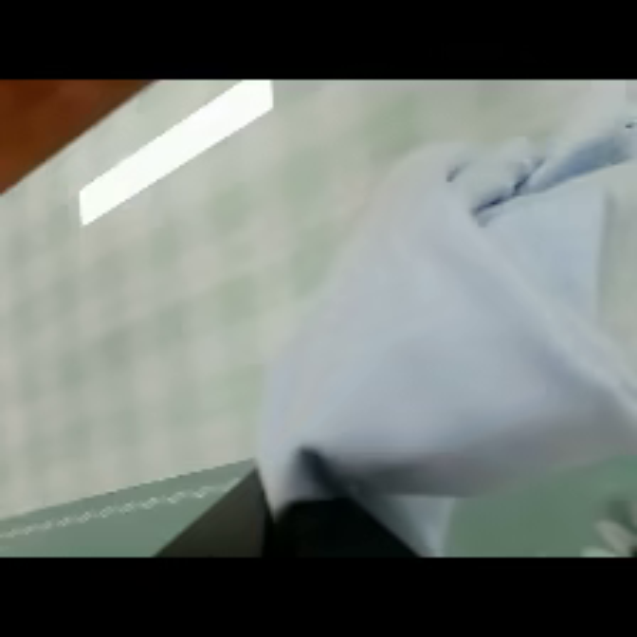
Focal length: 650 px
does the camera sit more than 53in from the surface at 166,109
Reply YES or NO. NO
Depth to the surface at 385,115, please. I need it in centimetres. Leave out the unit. 46.5
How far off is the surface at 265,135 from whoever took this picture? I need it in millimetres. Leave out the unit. 533
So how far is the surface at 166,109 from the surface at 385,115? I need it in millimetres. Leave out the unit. 225
